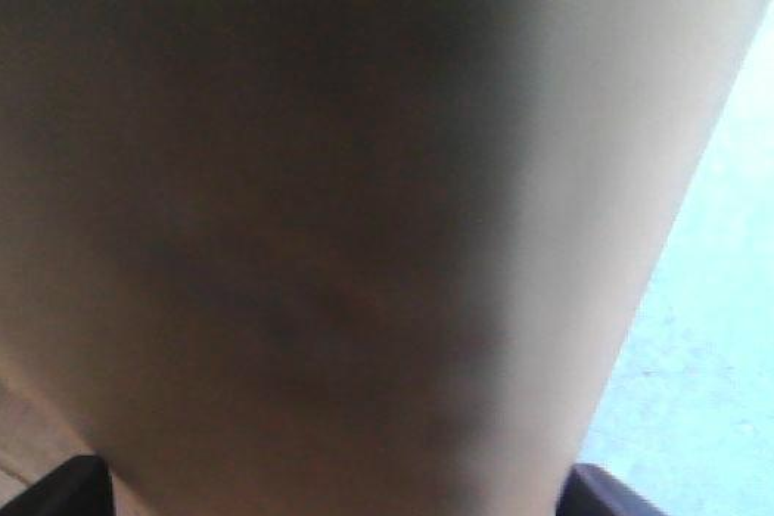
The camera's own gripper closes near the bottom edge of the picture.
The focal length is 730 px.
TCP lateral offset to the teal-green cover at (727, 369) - 11 cm to the right
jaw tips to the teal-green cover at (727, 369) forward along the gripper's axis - 9 cm
